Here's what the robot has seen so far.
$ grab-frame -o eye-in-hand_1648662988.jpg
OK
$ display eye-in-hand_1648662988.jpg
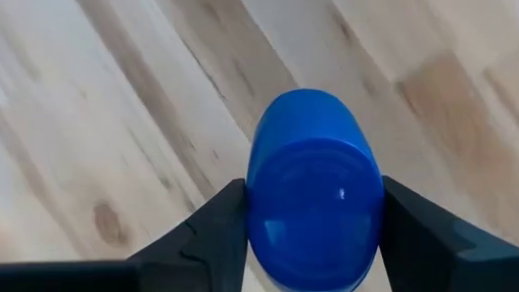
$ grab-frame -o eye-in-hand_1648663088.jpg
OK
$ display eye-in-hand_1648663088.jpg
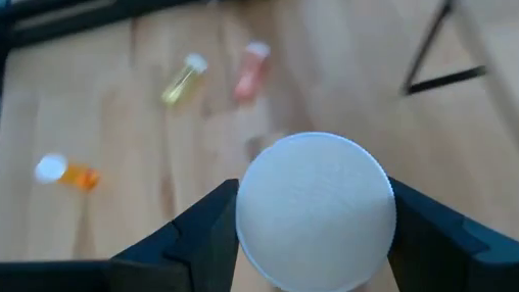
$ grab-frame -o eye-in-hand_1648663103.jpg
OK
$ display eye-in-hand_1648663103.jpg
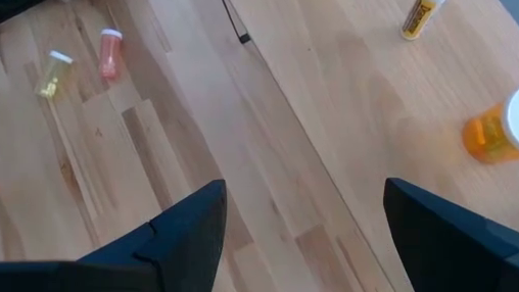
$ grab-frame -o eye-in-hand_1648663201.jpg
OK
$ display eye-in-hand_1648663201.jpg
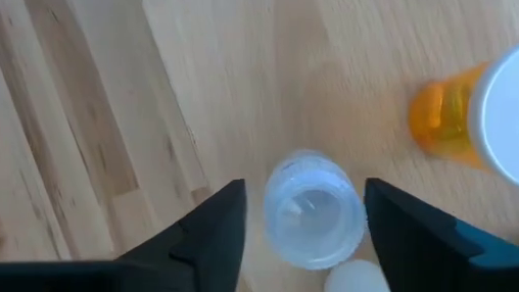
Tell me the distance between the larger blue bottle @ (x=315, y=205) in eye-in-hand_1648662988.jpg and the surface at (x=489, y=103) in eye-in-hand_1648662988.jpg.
15.2 centimetres

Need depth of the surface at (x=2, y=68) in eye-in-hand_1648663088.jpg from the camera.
46.8 centimetres

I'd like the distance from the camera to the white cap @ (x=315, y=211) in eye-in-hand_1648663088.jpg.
9.4 centimetres

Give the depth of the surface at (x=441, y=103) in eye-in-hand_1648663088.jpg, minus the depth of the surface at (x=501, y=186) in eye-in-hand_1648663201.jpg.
19.2 centimetres

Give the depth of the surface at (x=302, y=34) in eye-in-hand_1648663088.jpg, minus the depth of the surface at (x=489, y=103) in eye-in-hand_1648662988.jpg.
22.6 centimetres

